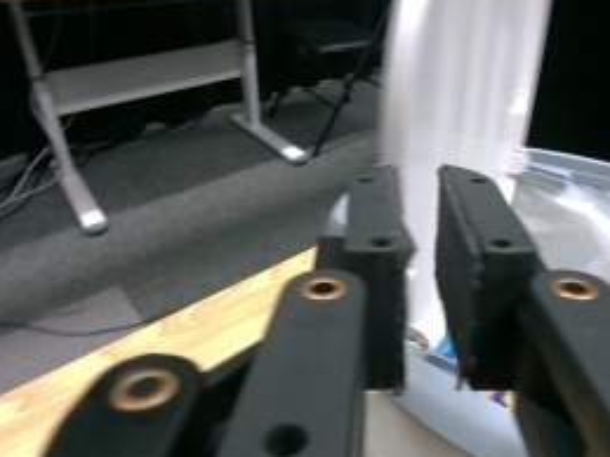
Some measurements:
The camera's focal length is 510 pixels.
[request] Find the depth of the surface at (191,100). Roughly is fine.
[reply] Approximately 2.33 m.
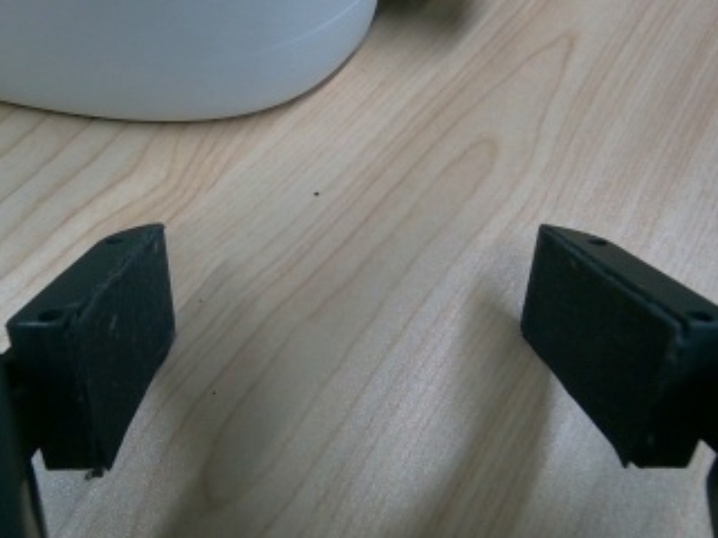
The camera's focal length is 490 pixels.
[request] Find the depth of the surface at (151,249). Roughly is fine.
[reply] Approximately 0.08 m.
